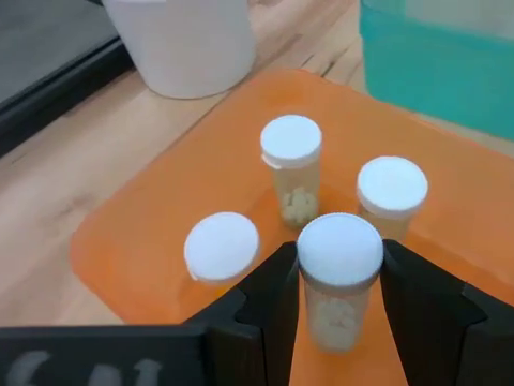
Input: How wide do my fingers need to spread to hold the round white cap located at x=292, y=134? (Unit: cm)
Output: Somewhere near 2.5 centimeters.
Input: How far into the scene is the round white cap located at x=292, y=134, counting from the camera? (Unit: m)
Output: It's about 0.148 meters away.
